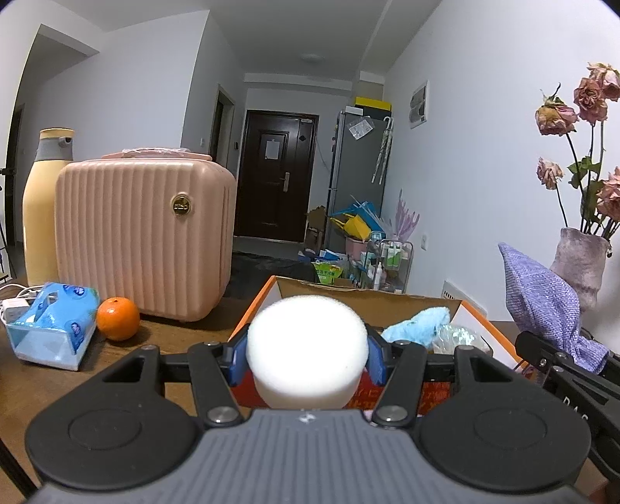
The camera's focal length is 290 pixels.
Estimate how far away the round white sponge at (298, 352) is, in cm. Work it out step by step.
Physical size ~ 5.2 cm
Edge pixels: (246, 352), (368, 352)
Size in the image = 368 - 246 = 122 px
Depth = focal length * physical size / size in the image = 290 * 5.2 / 122 = 12.4 cm
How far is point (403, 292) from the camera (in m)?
2.01
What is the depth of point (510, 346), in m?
0.28
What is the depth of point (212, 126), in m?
3.02
